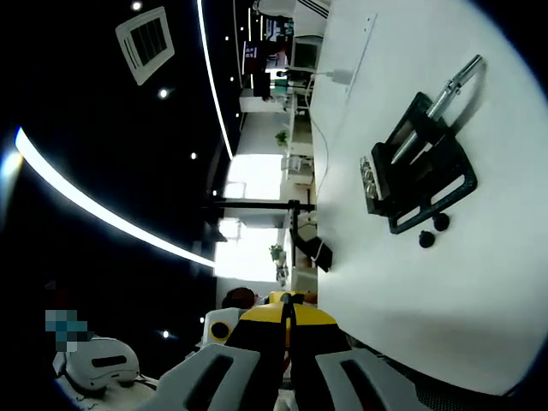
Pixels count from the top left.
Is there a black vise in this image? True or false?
true
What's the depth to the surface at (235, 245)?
427.6 centimetres
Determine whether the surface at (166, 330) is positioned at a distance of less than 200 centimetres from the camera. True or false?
false
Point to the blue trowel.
no blue trowel in this image
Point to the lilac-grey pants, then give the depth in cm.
not in frame
